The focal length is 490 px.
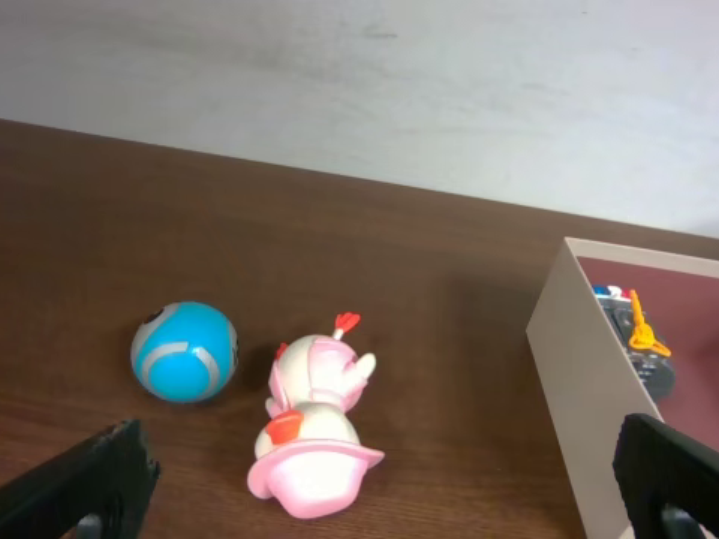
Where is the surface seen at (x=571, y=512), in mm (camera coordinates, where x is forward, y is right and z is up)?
(269, 122, -139)

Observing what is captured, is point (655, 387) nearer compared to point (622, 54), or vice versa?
point (655, 387)

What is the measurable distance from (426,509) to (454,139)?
0.445 m

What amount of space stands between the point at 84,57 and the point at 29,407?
459 millimetres

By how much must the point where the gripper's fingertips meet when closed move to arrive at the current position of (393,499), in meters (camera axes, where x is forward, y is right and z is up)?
(0.170, 0.014, -0.092)

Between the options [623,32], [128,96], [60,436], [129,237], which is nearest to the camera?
[60,436]

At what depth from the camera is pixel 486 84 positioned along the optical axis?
1.812 ft

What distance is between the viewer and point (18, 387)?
30.1 centimetres

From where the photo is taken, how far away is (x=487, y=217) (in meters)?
0.575

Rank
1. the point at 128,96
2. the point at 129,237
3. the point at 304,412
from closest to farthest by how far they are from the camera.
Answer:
1. the point at 304,412
2. the point at 129,237
3. the point at 128,96

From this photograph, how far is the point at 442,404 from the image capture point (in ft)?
1.069

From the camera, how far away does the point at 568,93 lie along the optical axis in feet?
1.795

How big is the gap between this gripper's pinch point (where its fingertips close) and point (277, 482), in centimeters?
15.7

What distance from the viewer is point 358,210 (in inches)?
21.55

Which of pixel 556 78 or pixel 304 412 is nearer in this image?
pixel 304 412

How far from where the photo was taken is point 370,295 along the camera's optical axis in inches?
16.48

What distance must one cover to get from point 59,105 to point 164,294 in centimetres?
38.6

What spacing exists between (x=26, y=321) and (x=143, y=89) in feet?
1.168

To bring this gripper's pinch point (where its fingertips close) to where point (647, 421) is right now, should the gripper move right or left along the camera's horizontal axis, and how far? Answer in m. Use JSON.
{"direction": "right", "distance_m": 0.047}

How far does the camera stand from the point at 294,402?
26.7 cm

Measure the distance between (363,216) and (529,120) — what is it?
9.19 inches

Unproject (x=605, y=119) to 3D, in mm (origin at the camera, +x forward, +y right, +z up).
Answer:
(556, 292, 178)

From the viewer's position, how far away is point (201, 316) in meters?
0.284

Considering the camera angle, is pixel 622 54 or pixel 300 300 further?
pixel 622 54

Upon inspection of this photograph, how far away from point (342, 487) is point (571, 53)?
514mm

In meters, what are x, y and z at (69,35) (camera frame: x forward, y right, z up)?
(0.573, -0.330, 0.268)

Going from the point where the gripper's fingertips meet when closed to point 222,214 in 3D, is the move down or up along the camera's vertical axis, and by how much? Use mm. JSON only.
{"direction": "up", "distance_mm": 89}
